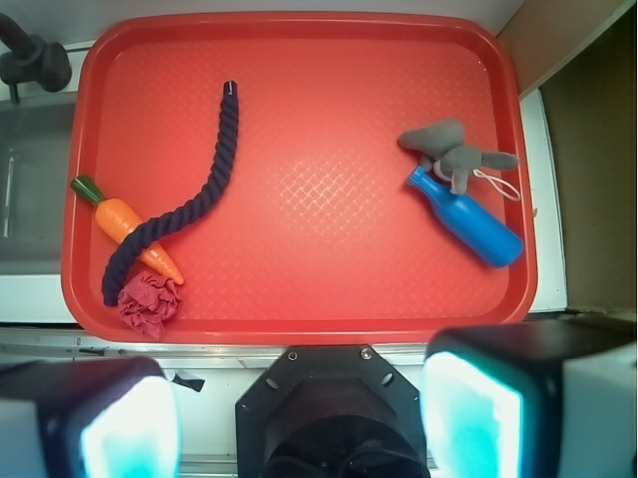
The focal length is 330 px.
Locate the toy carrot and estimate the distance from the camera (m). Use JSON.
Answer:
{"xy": [125, 224], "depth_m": 0.314}

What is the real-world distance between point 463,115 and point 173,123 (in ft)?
1.05

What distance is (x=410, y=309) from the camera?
33.4cm

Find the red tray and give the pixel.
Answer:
(300,24)

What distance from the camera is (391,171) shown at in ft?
1.14

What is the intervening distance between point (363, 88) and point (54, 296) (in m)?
0.40

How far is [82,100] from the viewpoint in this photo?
337 mm

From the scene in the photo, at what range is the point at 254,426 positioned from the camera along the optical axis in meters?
0.28

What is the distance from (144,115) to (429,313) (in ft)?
1.22

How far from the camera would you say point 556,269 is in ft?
1.17

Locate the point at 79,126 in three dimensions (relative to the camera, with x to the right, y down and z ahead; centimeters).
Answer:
(-23.7, -12.4, 33.3)

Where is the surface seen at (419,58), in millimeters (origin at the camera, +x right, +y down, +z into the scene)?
(131, -210, 360)

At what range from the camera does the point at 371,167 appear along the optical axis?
34.8cm

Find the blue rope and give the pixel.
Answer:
[190,209]

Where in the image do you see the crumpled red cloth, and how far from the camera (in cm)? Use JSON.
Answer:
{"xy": [151, 304], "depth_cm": 28.8}

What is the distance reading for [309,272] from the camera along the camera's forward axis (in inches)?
13.26

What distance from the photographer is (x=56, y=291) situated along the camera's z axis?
1.100 feet

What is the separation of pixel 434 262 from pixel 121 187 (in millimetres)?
340
